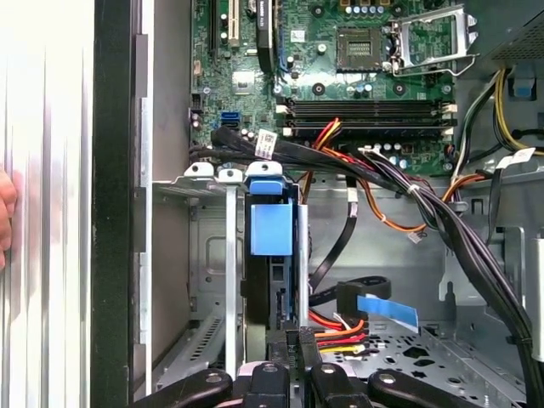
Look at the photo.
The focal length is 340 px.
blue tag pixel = (388, 309)
